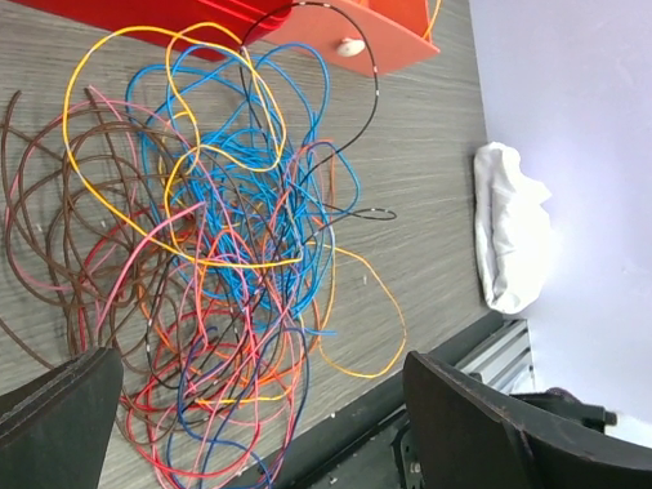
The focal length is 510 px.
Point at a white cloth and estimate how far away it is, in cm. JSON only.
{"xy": [512, 218], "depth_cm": 61.1}
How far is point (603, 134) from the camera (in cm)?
64.4
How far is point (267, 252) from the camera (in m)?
0.34
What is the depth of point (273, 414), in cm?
35.6
